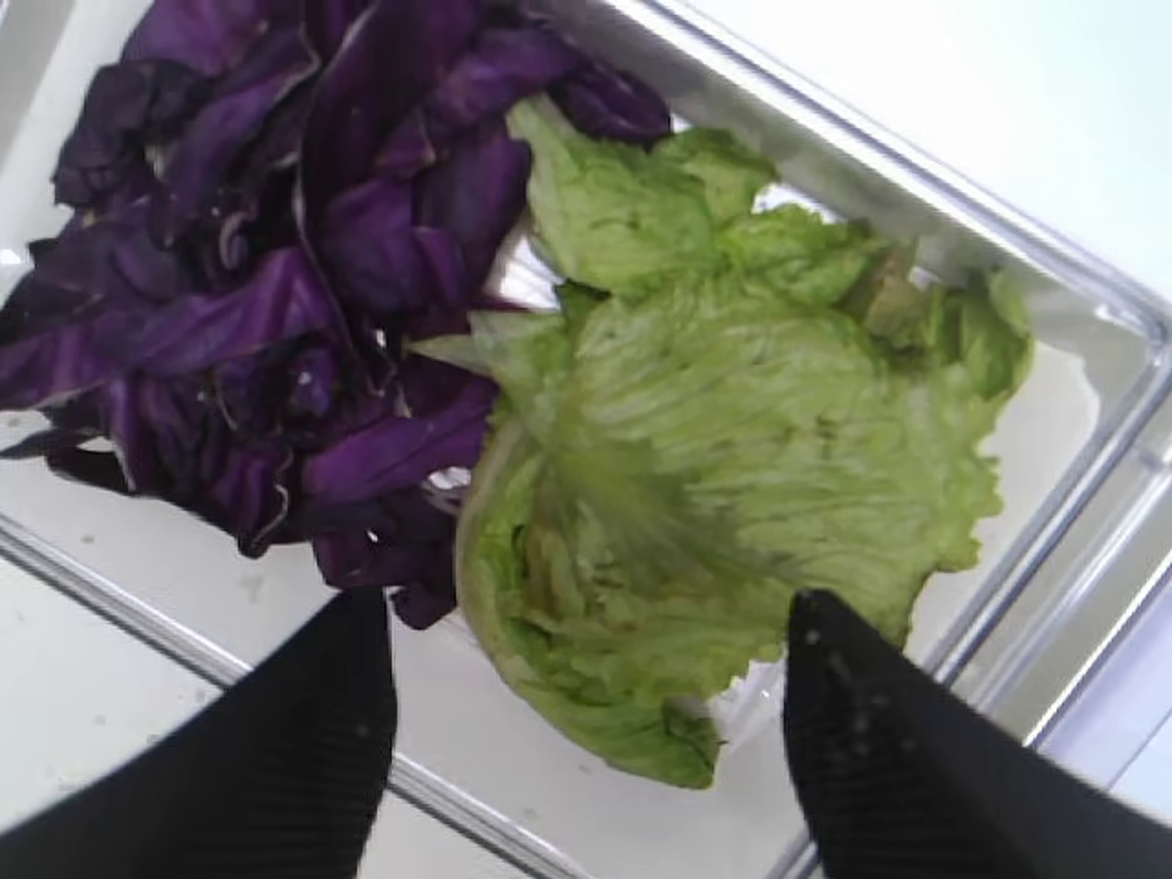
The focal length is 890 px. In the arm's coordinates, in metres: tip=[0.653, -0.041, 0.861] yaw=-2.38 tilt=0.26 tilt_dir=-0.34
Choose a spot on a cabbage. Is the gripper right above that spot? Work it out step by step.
Cabbage: pixel (257, 275)
Spot straight below the gripper: (615, 562)
Gap right in the image ≈ -0.071 m
Gap up in the image ≈ 0.050 m
Image right, in the arm's axes = (cos(yaw), sin(yaw)) = (cos(-2.38), sin(-2.38)) = (-0.724, -0.690)
Image up, in the arm's axes = (-sin(yaw), cos(yaw)) = (0.690, -0.724)
Move = gap right * image right + gap up * image up = -0.071 * (-0.724, -0.690) + 0.050 * (0.690, -0.724) = (0.086, 0.013) m
Target = tip + move = (0.653, -0.041) + (0.086, 0.013) = (0.739, -0.028) m
Distance to move = sqrt(0.086^2 + 0.013^2) = 0.087 m
Lined up (within 0.02 m)? 0.087 >= 0.02, so no
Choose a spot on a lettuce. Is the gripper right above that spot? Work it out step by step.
Lettuce: pixel (733, 477)
Spot straight below the gripper: (615, 562)
Gap right in the image ≈ 0.019 m
Gap up in the image ≈ 0.016 m
Image right, in the arm's axes = (cos(yaw), sin(yaw)) = (cos(-2.38), sin(-2.38)) = (-0.724, -0.690)
Image up, in the arm's axes = (-sin(yaw), cos(yaw)) = (0.690, -0.724)
Move = gap right * image right + gap up * image up = 0.019 * (-0.724, -0.690) + 0.016 * (0.690, -0.724) = (-0.003, -0.025) m
Target = tip + move = (0.653, -0.041) + (-0.003, -0.025) = (0.650, -0.066) m
Distance to move = sqrt((-0.003)^2 + (-0.025)^2) = 0.025 m
Lined up (within 0.02 m)? 0.025 >= 0.02, so no
